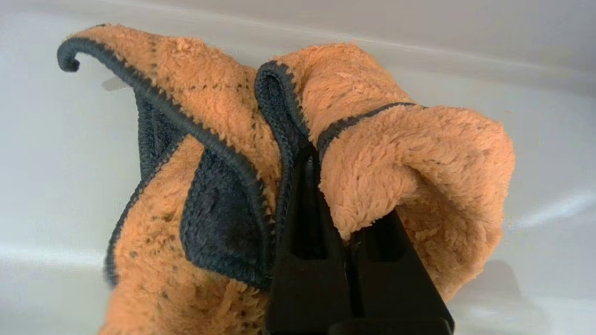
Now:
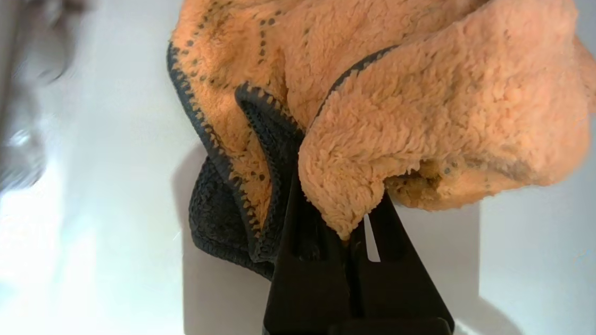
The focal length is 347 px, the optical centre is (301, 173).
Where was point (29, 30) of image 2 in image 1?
out of view
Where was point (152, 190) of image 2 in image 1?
out of view
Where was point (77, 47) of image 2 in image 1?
out of view
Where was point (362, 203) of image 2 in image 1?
moved
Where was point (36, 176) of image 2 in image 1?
out of view
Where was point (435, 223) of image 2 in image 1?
out of view
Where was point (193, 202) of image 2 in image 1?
moved
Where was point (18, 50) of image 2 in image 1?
out of view
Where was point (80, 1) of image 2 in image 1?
out of view
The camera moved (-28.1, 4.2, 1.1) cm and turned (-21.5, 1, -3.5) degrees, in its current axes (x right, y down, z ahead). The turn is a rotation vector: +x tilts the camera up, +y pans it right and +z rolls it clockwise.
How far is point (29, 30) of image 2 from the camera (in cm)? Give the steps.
Match in image 1: out of view, so can't triangulate
Depth by eye ≈ 12.4 cm
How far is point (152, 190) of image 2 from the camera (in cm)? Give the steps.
Match in image 1: out of view, so can't triangulate
Depth by eye ≈ 12.8 cm
